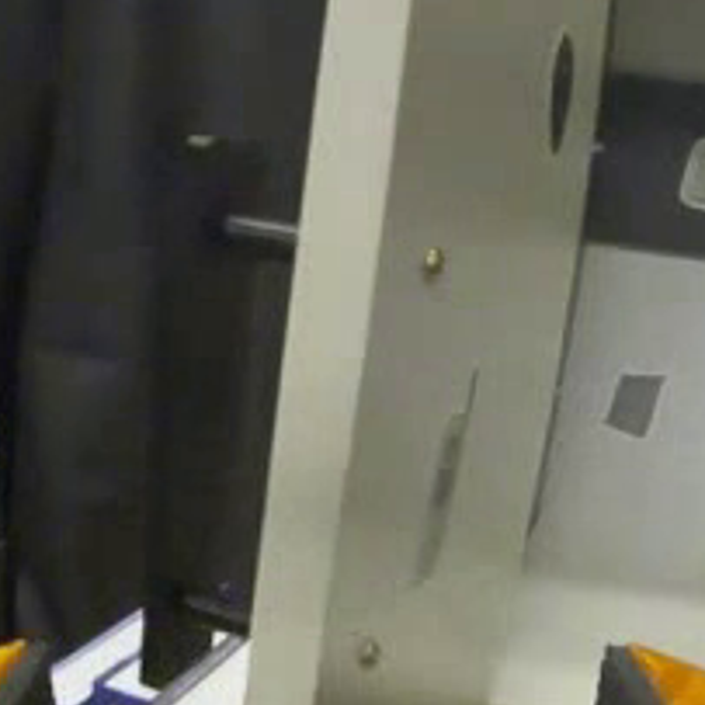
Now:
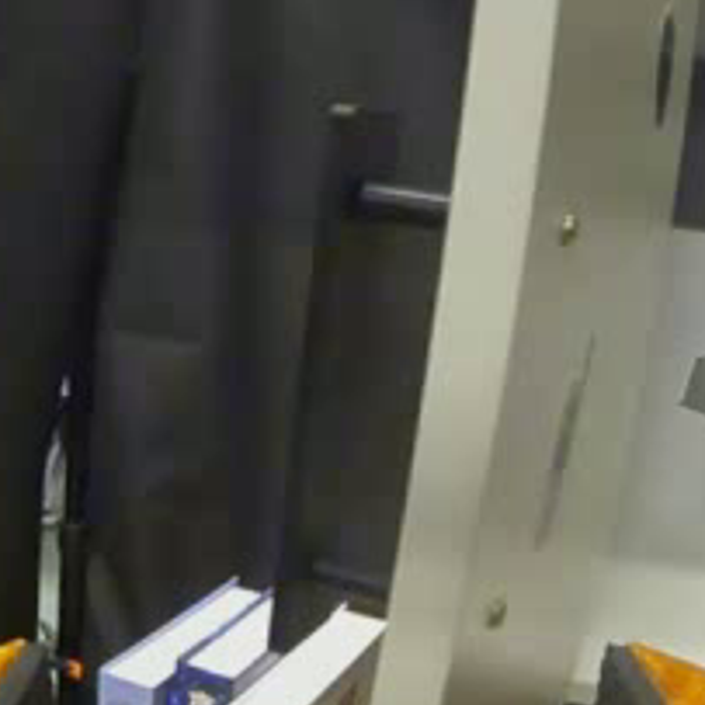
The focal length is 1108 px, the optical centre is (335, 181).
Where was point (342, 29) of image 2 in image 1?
[263, 45]
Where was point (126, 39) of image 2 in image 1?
[47, 56]
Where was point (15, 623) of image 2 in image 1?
out of view
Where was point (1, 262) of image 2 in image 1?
out of view
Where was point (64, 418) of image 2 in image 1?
out of view
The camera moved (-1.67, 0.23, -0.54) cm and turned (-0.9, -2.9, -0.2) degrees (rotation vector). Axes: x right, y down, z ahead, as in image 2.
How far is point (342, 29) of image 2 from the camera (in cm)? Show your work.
Match in image 1: (263, 45)
Lens distortion: too large to triangulate
Depth: about 83.1 cm
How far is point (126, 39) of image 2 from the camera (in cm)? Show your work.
Match in image 1: (47, 56)
Lens distortion: too large to triangulate
Depth: about 82.4 cm
